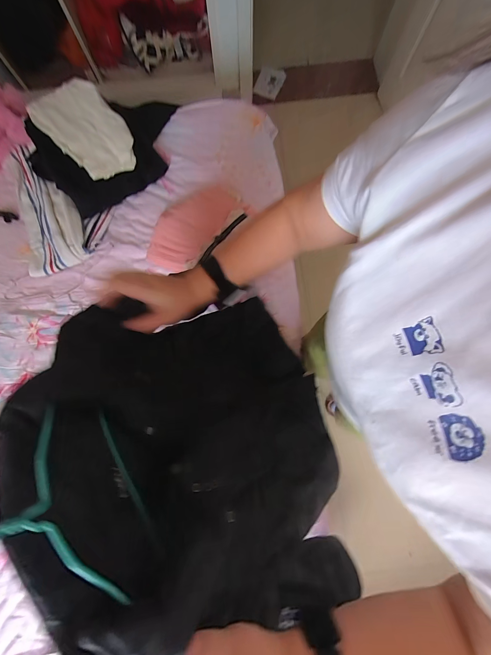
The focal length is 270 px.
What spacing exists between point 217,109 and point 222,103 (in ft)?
0.098

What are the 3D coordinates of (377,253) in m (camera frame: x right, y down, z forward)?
(0.113, -0.063, 0.227)

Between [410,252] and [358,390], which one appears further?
[358,390]

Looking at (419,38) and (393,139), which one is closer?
(393,139)

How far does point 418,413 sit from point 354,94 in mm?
2060

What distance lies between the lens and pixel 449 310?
195mm

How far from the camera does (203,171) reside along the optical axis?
928 millimetres

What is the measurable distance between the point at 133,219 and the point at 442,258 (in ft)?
2.978

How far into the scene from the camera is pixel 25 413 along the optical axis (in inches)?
9.19

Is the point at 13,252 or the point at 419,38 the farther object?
the point at 419,38

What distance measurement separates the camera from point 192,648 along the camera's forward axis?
218 millimetres

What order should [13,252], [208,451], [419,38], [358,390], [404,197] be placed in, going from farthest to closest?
[419,38] → [13,252] → [208,451] → [358,390] → [404,197]

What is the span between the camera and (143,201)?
893 mm

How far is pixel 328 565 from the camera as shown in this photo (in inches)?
23.56

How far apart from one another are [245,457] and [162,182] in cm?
88.0

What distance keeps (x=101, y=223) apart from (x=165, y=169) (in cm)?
27.9

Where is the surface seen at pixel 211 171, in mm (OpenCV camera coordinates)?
(-120, -554, 937)

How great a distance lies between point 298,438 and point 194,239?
0.619 meters

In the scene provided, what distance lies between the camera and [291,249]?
388 mm

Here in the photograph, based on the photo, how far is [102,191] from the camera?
83.5 cm

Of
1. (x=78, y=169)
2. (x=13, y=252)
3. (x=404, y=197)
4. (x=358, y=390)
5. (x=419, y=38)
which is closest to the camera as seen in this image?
(x=404, y=197)

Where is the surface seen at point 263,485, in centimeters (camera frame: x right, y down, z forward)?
(3.3, 28.5, 48.5)

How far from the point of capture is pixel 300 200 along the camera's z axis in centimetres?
35.3
